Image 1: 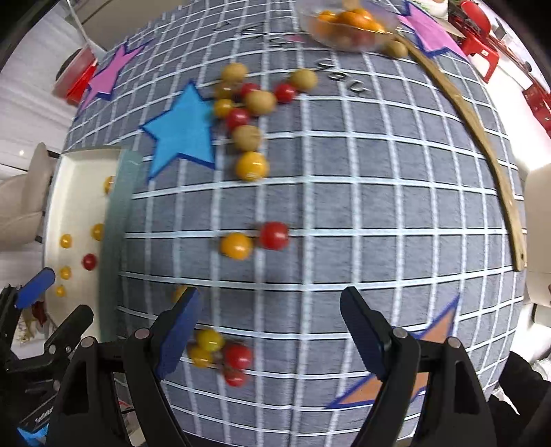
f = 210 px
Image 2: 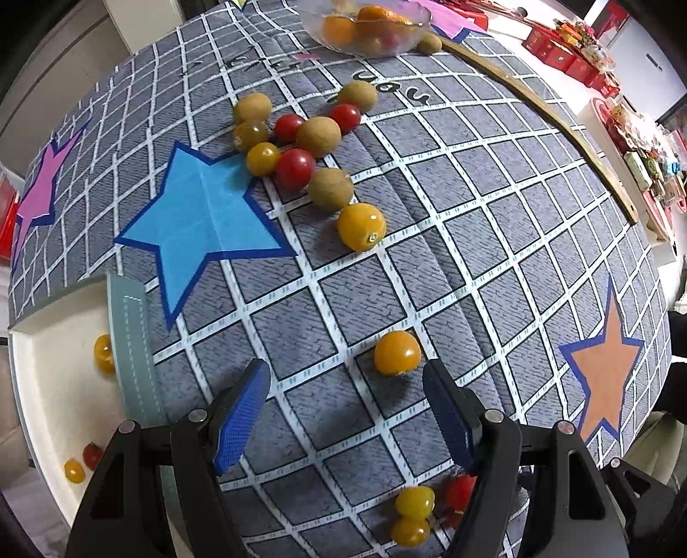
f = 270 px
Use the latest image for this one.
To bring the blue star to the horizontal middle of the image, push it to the right.
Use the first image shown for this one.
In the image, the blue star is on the left.
